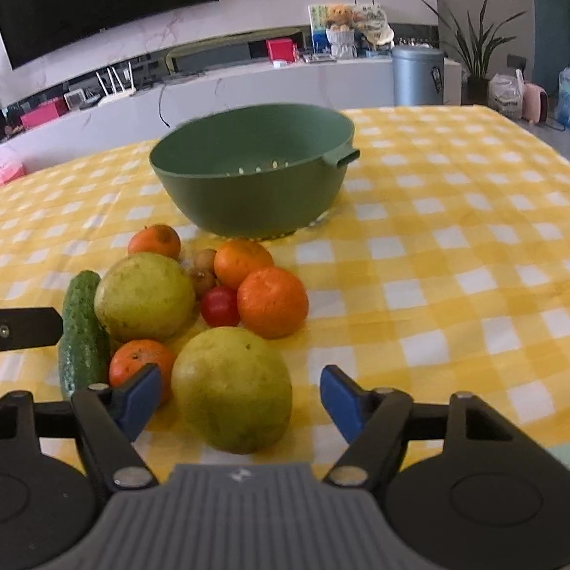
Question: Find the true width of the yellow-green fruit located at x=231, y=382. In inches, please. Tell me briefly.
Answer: Measured across, the yellow-green fruit located at x=231, y=382 comes to 2.2in.

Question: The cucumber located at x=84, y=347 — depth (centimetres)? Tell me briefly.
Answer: The cucumber located at x=84, y=347 is at a depth of 22.4cm.

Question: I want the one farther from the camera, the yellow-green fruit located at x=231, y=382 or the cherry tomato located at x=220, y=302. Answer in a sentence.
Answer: As for the yellow-green fruit located at x=231, y=382 and the cherry tomato located at x=220, y=302, the farther away is the cherry tomato.

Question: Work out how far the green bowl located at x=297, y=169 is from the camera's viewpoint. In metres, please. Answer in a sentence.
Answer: Measured from the camera, the green bowl located at x=297, y=169 is 0.259m away.

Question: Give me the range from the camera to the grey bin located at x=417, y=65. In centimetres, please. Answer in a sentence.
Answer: The grey bin located at x=417, y=65 appears at a camera distance of 123.6cm.

